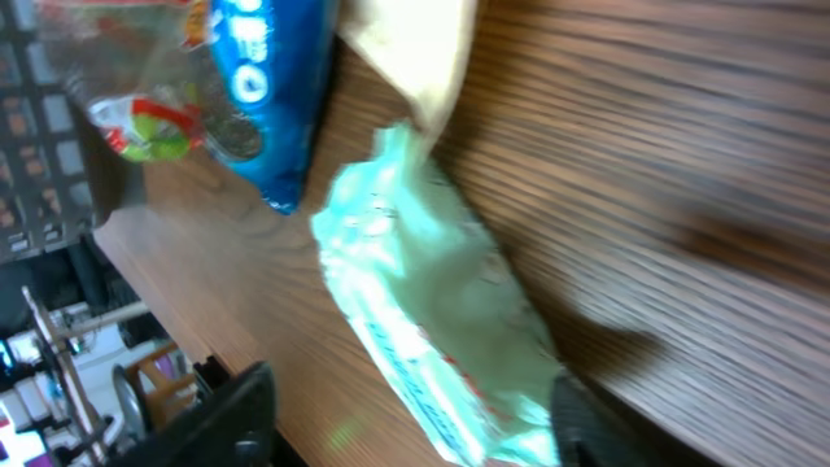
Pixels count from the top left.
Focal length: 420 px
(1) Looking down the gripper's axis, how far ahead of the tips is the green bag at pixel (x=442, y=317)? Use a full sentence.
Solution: Measured along the approach axis, the fingertips are short of the green bag at pixel (x=442, y=317) by 30 mm.
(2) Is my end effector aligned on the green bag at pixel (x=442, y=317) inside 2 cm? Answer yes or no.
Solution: Yes.
